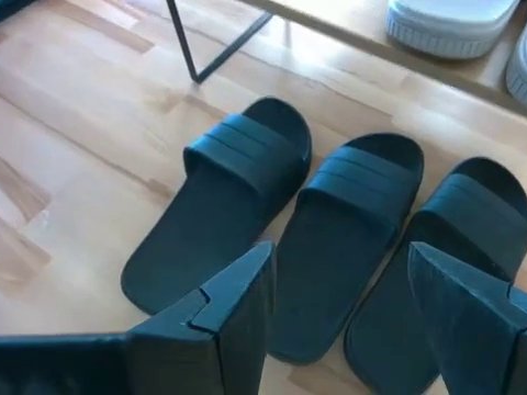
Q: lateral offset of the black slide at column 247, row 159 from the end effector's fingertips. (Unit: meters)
Close to 0.07 m to the left.
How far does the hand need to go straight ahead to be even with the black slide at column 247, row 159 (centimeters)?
20 cm from the fingertips.
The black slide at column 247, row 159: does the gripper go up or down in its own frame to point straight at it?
Go down.
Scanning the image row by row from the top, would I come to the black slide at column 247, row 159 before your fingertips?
Yes.
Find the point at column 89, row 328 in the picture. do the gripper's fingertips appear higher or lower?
The gripper's fingertips are higher in the picture.
